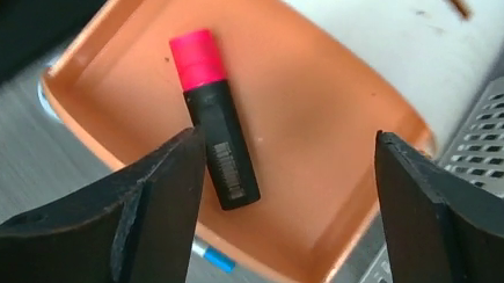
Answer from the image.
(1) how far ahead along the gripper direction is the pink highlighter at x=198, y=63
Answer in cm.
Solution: approximately 9.4cm
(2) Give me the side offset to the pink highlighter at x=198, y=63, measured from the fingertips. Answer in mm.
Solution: left by 54mm
